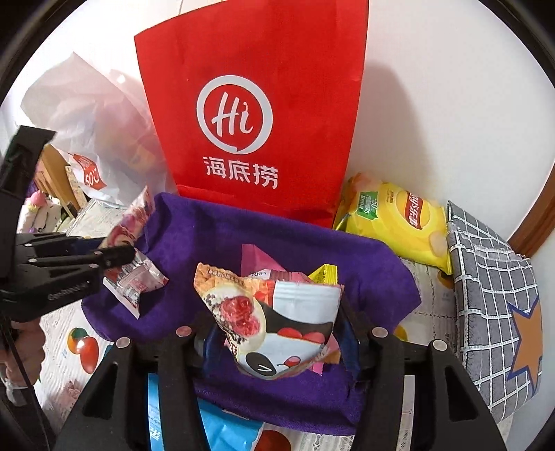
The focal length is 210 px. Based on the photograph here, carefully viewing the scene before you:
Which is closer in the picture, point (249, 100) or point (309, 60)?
point (309, 60)

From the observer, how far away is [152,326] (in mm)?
191

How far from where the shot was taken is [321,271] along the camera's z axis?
0.191 m

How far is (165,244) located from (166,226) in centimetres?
3.0

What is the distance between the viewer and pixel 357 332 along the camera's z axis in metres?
0.078

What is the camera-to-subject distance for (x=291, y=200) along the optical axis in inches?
8.98

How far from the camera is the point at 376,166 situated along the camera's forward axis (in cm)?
29.1

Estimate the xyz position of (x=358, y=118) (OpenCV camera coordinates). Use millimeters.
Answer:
(105, -162, 248)

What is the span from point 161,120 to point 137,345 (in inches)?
9.15

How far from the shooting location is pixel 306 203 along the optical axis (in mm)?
225

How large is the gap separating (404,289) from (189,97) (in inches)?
11.80

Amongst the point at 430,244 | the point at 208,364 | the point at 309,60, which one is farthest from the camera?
the point at 430,244

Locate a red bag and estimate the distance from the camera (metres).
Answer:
[257, 104], 0.158 metres

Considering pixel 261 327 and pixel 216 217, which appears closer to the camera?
pixel 261 327

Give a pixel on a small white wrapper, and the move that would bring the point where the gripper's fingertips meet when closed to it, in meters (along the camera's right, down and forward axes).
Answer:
(135, 281), offset (-0.170, 0.016, 0.073)

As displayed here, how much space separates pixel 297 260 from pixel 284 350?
170 mm

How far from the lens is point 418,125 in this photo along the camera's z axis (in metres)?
0.224

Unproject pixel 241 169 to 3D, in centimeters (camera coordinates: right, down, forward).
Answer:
(-4.3, -7.1, 21.9)

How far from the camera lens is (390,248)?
0.224m

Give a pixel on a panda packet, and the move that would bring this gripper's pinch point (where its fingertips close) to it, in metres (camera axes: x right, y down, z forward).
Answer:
[288, 333], offset (0.002, 0.003, -0.049)
